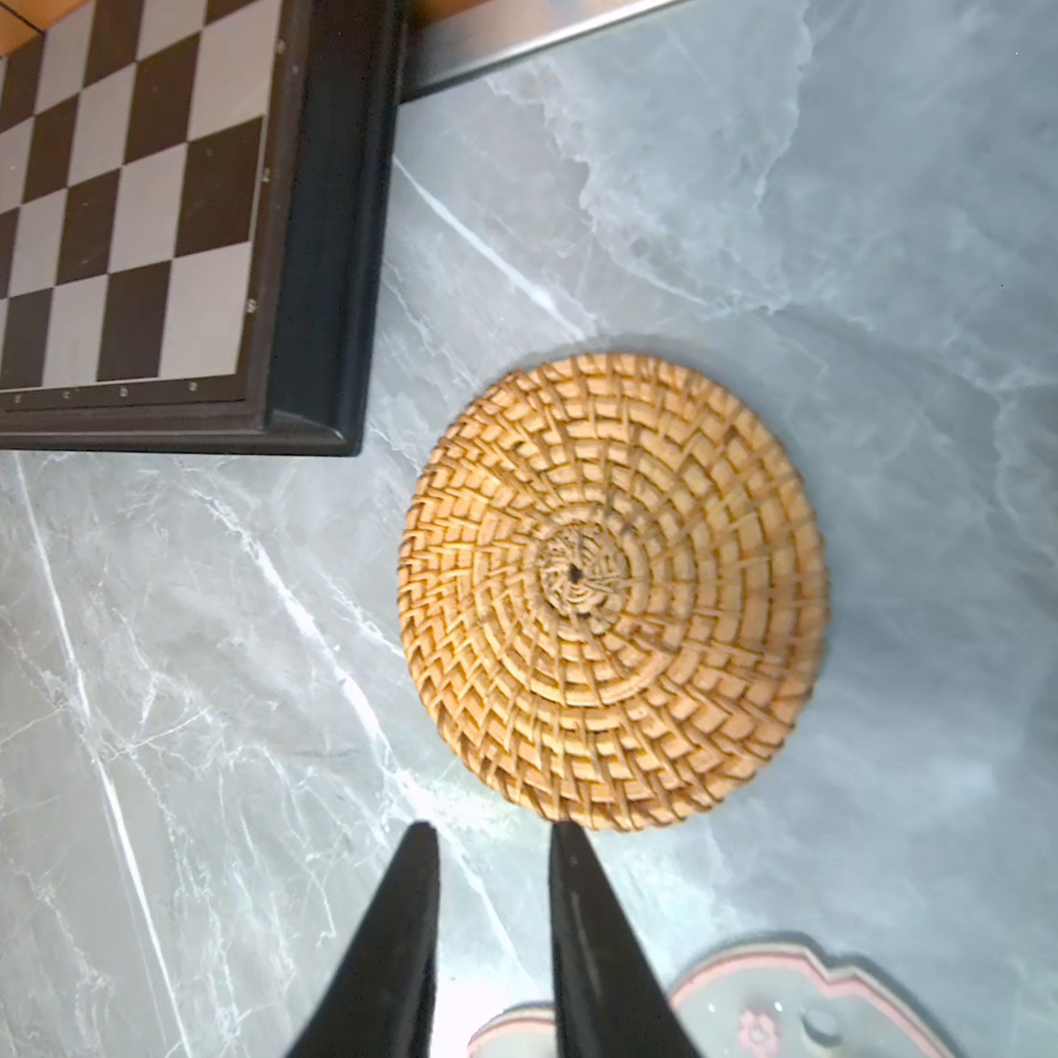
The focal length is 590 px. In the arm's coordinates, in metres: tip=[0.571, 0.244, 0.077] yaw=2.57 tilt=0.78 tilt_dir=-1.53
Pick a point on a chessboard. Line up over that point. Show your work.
Chessboard: pixel (96, 302)
Where the gripper would land: (590, 774)
Offset right in the image ≈ -0.161 m
Offset up in the image ≈ 0.134 m
Image right, in the arm's axes = (cos(yaw), sin(yaw)) = (cos(2.57), sin(2.57)) = (-0.841, 0.541)
Image up, in the arm's axes = (-sin(yaw), cos(yaw)) = (-0.541, -0.841)
Move = offset right × image right + offset up × image up = -0.161 × (-0.841, 0.541) + 0.134 × (-0.541, -0.841) = (0.063, -0.200) m
Goal = tip + move = (0.571, 0.244) + (0.063, -0.200) = (0.634, 0.044) m
Distance to move = √(0.063² + (-0.200)²) = 0.210 m
Lined up before the move (within 0.02 m)? 0.210 ≥ 0.02, so no
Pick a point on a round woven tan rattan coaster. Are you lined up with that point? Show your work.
Round woven tan rattan coaster: pixel (614, 582)
Where the gripper would land: (590, 774)
Offset right in the image ≈ 0.007 m
Offset up in the image ≈ 0.041 m
Image right, in the arm's axes = (cos(yaw), sin(yaw)) = (cos(2.57), sin(2.57)) = (-0.841, 0.541)
Image up, in the arm's axes = (-sin(yaw), cos(yaw)) = (-0.541, -0.841)
Move = offset right × image right + offset up × image up = 0.007 × (-0.841, 0.541) + 0.041 × (-0.541, -0.841) = (-0.028, -0.031) m
Goal = tip + move = (0.571, 0.244) + (-0.028, -0.031) = (0.543, 0.213) m
Distance to move = √((-0.028)² + (-0.031)²) = 0.042 m
Lined up (within 0.02 m)? 0.042 ≥ 0.02, so no
